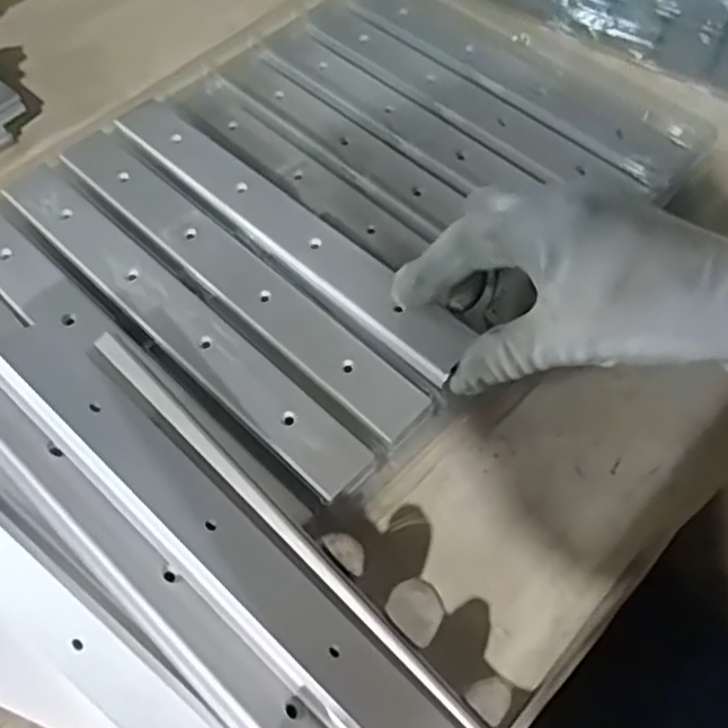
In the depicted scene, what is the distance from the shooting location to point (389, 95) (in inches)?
18.21

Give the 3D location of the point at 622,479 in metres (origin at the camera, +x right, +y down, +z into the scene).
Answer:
(0.125, 0.056, 0.358)

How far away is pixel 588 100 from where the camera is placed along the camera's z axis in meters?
0.464

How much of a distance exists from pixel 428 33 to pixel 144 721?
17.00 inches

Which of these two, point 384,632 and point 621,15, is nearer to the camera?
point 384,632

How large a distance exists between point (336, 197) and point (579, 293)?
171 mm

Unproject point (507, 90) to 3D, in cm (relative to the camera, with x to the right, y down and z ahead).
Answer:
(9.0, -17.2, 46.4)

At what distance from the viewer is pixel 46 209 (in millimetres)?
399

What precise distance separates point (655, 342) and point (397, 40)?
0.293 metres

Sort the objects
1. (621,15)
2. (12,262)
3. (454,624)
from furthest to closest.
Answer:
(621,15), (12,262), (454,624)

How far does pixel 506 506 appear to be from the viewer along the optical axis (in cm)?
35.6

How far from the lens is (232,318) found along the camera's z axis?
0.369m

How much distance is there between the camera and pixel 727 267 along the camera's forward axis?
0.292 meters

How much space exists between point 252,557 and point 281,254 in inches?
6.95

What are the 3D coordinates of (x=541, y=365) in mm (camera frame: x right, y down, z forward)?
(79, 1, 327)

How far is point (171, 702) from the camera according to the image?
0.789 feet

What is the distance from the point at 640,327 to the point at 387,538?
0.147 meters

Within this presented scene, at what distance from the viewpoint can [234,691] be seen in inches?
9.28

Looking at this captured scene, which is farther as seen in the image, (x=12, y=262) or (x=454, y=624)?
(x=12, y=262)

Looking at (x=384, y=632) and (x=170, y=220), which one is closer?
(x=384, y=632)

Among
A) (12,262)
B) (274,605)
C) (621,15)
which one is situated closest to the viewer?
(274,605)

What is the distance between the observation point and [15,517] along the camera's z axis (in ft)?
0.803

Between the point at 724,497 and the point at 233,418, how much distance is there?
946 millimetres
